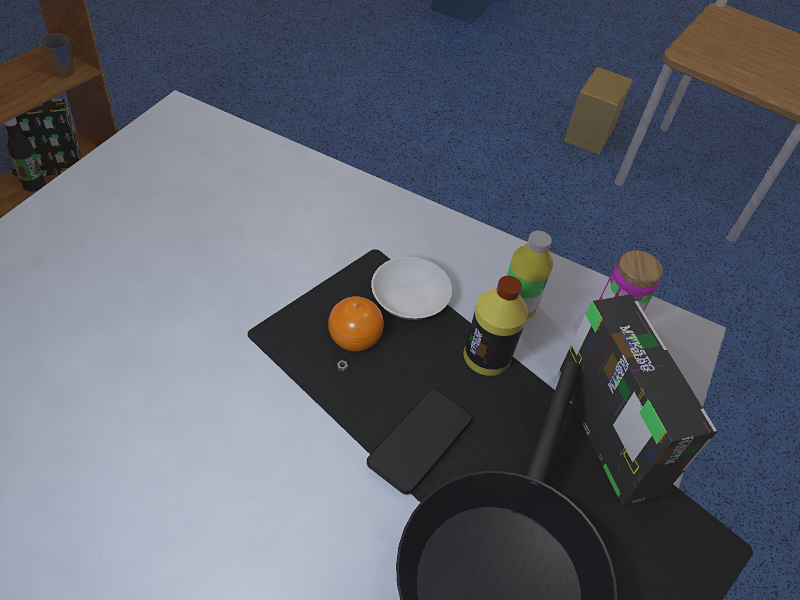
Measured from the camera, the surface at (570, 426) is 96.8cm away.
From the camera, the bowl seen at (411, 288) is more distant than the surface at (404, 437) by 16.6cm.
The surface at (489, 314) has a depth from the camera of 92.8cm.
The camera is separated from the phone seen at (419, 441) by 92.3cm.
How much farther the surface at (363, 106) is than the surface at (513, 520) from the camera: 161.2cm.
Between the phone seen at (419, 441) and the bowl seen at (411, 288), the distance is 25.7cm.
